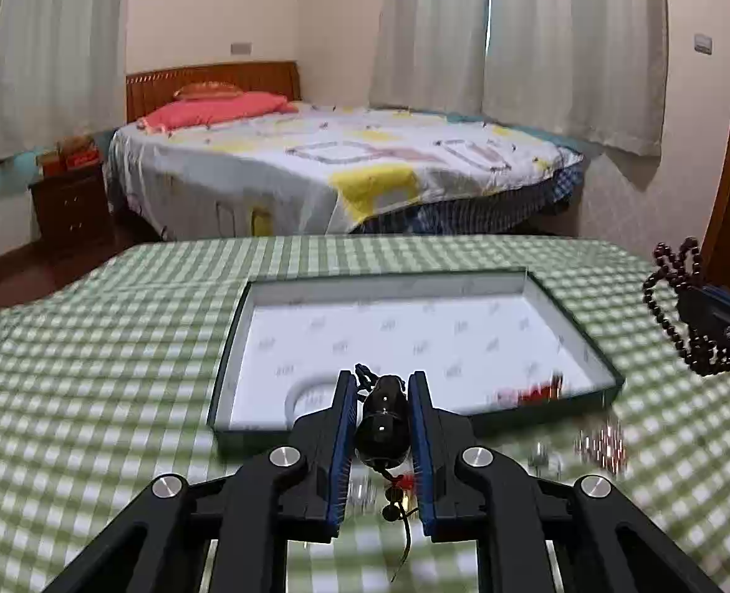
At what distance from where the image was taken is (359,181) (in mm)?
685

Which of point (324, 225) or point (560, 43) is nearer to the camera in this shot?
point (324, 225)

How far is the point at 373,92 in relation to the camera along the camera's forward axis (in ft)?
7.118

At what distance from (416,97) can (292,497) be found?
2226 mm

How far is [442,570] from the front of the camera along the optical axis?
18.2cm

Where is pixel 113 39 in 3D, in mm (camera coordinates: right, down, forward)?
(-1523, -1499, 1522)

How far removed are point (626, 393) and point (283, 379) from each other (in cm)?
32.3

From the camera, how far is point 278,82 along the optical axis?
101.56 inches

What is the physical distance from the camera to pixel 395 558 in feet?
0.624

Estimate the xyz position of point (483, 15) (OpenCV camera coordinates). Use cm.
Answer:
(58.4, -142.8, 150.1)

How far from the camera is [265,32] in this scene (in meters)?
2.355

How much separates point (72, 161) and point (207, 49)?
4.072ft

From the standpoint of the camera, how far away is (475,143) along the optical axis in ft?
4.103

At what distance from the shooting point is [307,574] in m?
0.180

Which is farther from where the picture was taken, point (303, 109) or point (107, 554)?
point (303, 109)

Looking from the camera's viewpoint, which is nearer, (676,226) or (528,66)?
(676,226)

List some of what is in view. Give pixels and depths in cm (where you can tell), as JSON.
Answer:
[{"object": "green checked tablecloth", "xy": [38, 385]}, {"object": "white bangle", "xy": [307, 393]}, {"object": "open box", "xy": [232, 348], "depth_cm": 32.3}, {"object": "bed", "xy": [346, 161], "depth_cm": 77.9}]

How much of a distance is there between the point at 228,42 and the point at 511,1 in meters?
1.942
